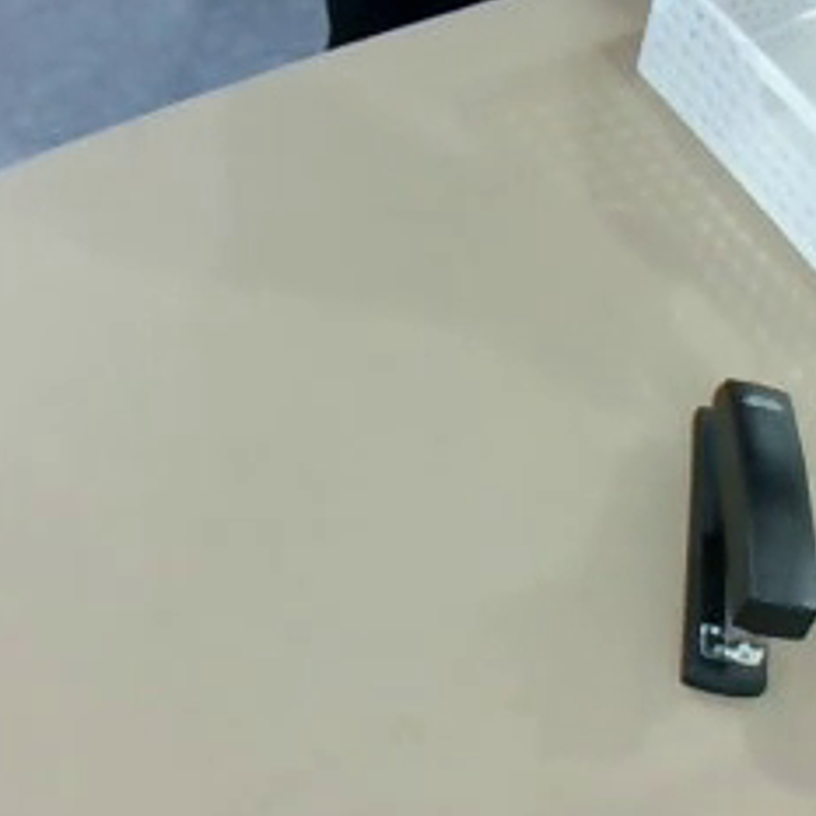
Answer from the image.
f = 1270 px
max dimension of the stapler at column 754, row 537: 4.6 inches
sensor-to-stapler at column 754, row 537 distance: 16.8 inches
